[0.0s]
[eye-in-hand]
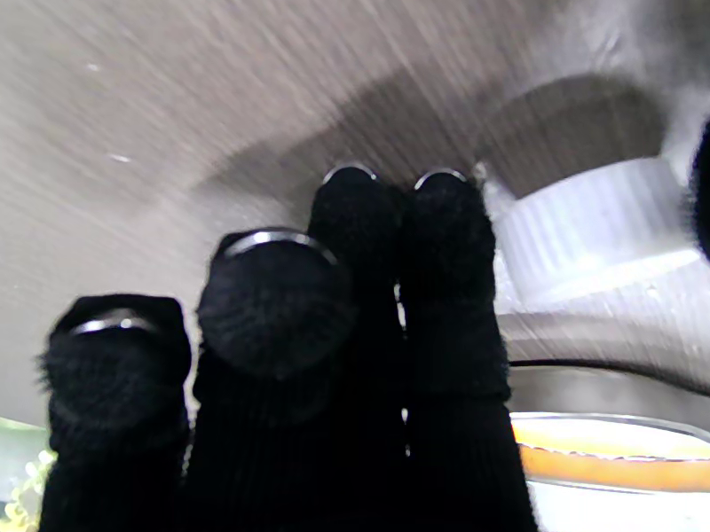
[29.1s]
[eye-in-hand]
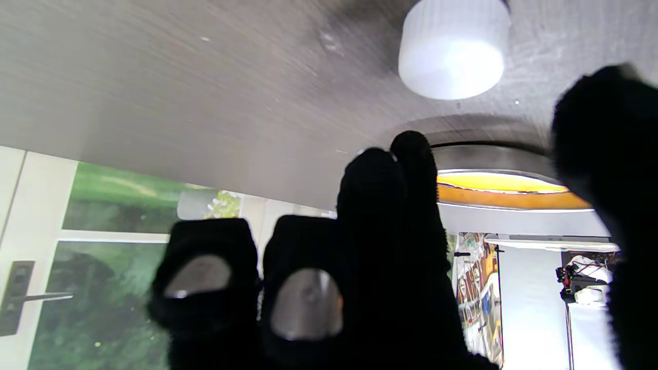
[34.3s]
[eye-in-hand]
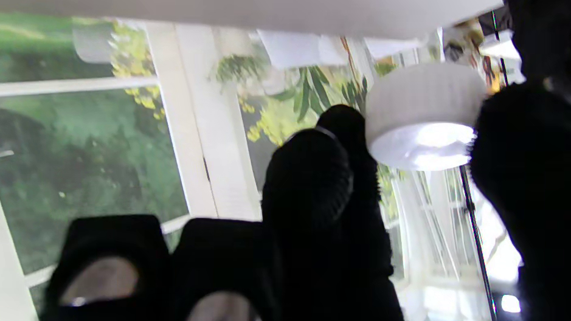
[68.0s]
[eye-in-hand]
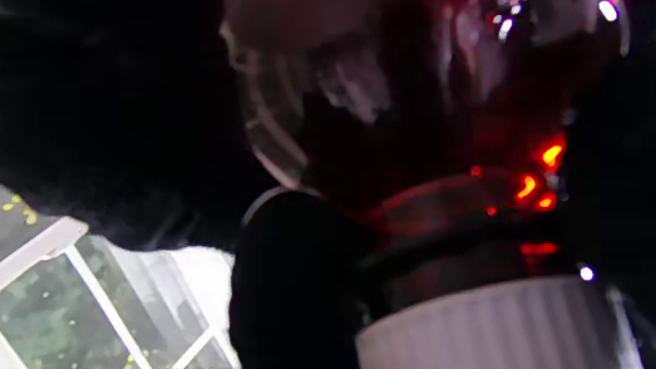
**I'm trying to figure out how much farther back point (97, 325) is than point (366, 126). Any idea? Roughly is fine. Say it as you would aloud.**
forty-eight centimetres

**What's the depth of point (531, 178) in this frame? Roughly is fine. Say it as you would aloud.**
nine centimetres

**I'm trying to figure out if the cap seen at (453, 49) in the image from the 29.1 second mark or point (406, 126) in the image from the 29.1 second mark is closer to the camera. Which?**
the cap seen at (453, 49) in the image from the 29.1 second mark

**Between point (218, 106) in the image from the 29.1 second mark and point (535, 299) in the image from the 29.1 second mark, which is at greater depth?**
point (535, 299) in the image from the 29.1 second mark

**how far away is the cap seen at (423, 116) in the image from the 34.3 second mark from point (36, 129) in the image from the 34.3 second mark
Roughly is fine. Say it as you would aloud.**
forty-three centimetres

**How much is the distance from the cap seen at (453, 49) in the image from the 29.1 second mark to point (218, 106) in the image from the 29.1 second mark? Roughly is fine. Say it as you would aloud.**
twelve centimetres

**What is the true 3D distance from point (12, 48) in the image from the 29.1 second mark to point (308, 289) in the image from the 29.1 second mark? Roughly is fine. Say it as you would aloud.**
sixteen centimetres

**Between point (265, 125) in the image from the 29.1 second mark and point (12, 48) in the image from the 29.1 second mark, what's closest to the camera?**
point (12, 48) in the image from the 29.1 second mark

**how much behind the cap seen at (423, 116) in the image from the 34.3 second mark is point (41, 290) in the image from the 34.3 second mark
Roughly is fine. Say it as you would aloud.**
twenty-seven centimetres

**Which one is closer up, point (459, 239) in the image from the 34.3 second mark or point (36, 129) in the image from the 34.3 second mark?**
point (36, 129) in the image from the 34.3 second mark

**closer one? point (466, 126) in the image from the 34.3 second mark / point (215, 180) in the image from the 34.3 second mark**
point (466, 126) in the image from the 34.3 second mark

